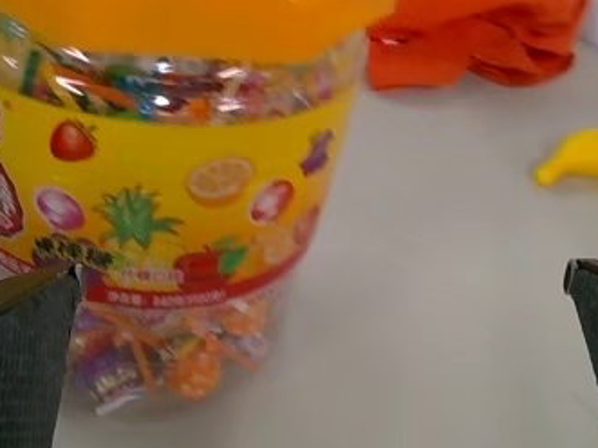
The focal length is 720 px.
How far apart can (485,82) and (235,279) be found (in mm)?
386

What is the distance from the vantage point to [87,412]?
0.268 meters

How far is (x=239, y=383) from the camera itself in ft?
0.943

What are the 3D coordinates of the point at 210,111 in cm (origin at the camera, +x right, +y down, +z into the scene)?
(-2.2, -2.9, 18.2)

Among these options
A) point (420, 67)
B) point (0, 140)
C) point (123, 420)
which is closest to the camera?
point (0, 140)

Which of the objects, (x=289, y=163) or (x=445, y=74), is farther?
(x=445, y=74)

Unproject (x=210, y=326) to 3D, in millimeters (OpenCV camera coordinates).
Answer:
(-31, 36, 251)

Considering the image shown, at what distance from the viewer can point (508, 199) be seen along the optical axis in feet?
1.414

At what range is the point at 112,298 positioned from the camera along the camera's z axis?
0.726 ft

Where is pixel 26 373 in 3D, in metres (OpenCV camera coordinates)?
(-0.031, 0.017, 0.081)

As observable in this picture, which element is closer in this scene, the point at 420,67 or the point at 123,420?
the point at 123,420

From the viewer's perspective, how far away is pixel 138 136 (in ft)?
0.591

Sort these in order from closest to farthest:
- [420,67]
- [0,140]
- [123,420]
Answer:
[0,140]
[123,420]
[420,67]

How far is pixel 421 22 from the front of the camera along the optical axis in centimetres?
51.3

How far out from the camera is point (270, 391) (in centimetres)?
28.9

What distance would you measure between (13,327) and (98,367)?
0.187 m

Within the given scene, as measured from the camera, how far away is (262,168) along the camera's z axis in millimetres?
203

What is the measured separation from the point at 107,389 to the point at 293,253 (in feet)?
0.285

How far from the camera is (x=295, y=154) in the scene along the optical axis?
207 millimetres

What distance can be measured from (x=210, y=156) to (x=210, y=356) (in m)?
0.099

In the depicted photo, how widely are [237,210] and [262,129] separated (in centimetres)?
2.8

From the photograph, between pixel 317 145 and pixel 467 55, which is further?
pixel 467 55

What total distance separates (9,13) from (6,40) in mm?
14
